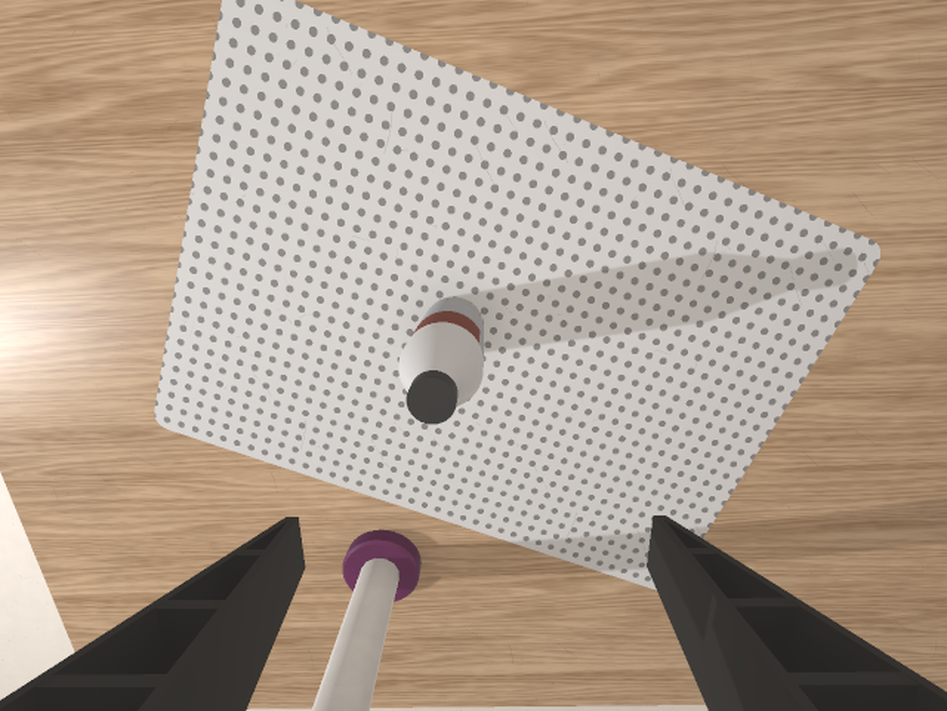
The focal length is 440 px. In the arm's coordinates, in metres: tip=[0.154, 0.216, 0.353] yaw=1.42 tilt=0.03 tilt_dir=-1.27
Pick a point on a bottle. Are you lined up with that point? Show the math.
Bottle: at (443, 360)
Spot straight below the gripper: (483, 301)
Offset right in the image ≈ -0.025 m
Offset up in the image ≈ -0.010 m
Image right, in the arm's axes = (cos(yaw), sin(yaw)) = (cos(1.42), sin(1.42)) = (0.150, 0.989)
Image up, in the arm's axes = (-sin(yaw), cos(yaw)) = (-0.989, 0.150)
Move = offset right · image right + offset up · image up = -0.025 · (0.150, 0.989) + (-0.010) · (-0.989, 0.150) = (0.006, -0.026) m
Target = tip + move = (0.154, 0.216) + (0.006, -0.026) = (0.160, 0.190) m
Length of the move = √(0.006² + (-0.026)²) = 0.027 m
Lined up (within 0.02 m)? 0.027 ≥ 0.02, so no
